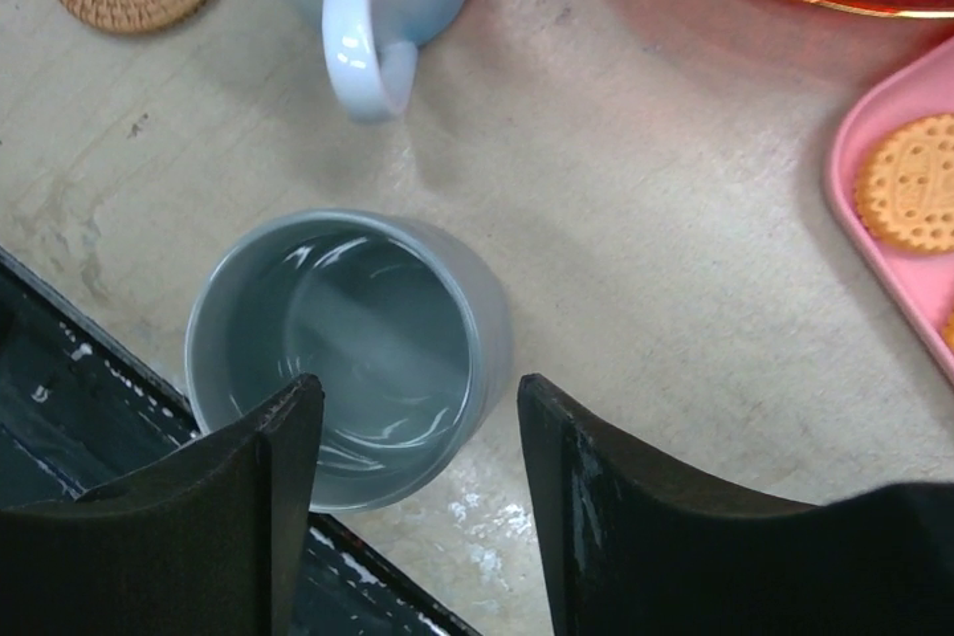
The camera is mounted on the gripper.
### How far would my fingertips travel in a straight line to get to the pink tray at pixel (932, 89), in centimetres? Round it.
about 21 cm

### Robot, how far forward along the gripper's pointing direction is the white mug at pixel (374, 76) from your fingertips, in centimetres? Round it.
about 8 cm

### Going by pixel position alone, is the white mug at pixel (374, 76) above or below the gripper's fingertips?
above

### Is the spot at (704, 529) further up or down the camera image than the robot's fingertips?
down

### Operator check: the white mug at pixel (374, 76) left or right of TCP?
left

